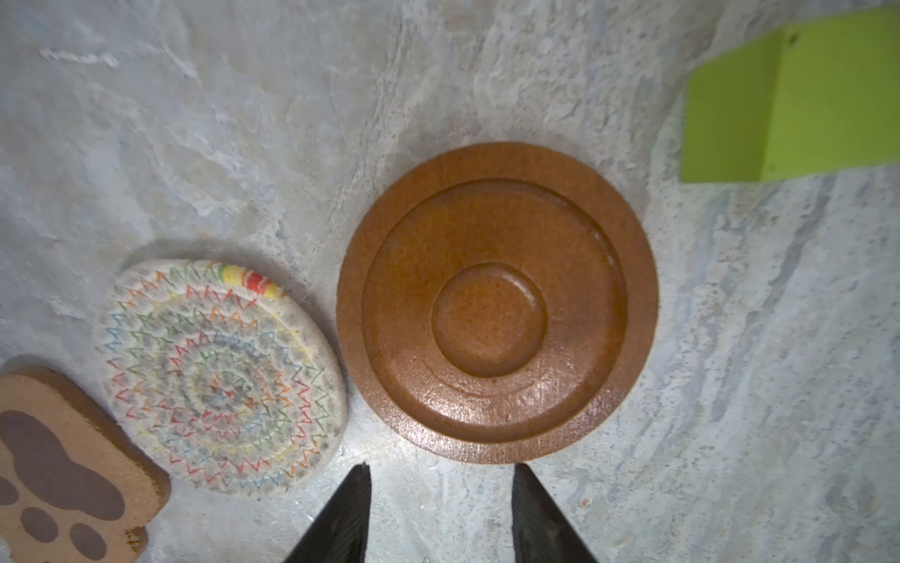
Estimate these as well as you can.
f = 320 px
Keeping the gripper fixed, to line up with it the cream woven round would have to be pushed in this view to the right.
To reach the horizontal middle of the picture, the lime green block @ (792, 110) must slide left.
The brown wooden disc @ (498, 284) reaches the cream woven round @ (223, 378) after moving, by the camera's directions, 11 cm left, 4 cm down and 2 cm forward.
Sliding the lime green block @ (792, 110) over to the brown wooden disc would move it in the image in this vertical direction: down.
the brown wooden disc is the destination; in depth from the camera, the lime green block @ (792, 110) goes farther
